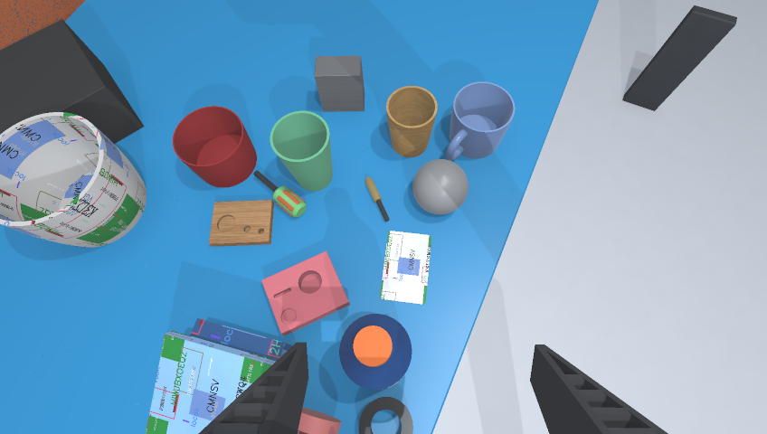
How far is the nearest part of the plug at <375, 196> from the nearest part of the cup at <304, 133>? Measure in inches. 1.7 inches
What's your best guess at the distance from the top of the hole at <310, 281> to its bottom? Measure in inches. 0.6 inches
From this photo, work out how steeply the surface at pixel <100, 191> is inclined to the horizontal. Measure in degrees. 89°
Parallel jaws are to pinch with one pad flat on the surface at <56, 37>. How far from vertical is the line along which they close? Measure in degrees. 0°
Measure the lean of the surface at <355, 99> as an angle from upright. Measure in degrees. 0°
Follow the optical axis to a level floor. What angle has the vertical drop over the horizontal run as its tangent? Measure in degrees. 68°
